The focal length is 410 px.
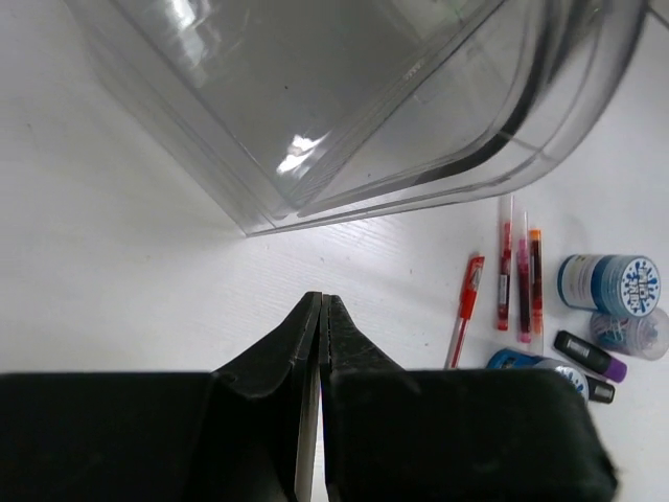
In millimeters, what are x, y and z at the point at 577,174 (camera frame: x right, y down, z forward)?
(278, -96, 469)

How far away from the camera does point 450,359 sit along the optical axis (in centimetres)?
40.8

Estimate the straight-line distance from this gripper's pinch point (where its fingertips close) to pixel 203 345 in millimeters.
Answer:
211

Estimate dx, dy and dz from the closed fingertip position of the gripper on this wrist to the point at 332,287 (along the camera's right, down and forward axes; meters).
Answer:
(0.002, 0.010, 0.215)

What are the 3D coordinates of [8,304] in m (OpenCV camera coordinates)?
(-0.228, 0.033, 0.281)

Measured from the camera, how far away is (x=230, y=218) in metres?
0.333

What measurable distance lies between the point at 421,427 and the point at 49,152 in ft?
1.126

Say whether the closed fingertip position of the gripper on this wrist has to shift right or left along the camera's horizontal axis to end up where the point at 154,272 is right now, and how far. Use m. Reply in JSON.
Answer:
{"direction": "left", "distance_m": 0.135}

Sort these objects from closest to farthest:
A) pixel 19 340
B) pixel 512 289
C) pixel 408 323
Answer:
pixel 19 340, pixel 408 323, pixel 512 289

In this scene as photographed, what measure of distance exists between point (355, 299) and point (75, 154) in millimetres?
248

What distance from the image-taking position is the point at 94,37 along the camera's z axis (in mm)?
296

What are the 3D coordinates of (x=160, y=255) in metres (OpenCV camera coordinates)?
(-0.137, -0.001, 0.314)

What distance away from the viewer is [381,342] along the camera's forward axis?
1.250 feet

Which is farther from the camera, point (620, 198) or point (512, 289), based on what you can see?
point (620, 198)

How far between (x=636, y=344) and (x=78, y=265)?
1.764 ft

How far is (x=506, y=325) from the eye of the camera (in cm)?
42.6

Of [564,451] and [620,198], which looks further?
[620,198]

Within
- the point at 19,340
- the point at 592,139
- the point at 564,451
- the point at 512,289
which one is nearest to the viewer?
the point at 564,451

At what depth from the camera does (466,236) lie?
1.360 ft

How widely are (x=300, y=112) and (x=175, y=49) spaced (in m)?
0.107

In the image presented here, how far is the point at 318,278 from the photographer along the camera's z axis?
0.359m

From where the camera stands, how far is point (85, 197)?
11.64 inches

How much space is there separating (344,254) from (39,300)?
23.5 cm

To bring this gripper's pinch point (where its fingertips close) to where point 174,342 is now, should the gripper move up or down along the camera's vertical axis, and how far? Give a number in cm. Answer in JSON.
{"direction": "down", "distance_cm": 5.1}

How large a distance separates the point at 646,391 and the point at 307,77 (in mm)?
554

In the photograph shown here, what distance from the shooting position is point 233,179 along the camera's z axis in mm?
333

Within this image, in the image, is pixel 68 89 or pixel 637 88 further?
pixel 637 88
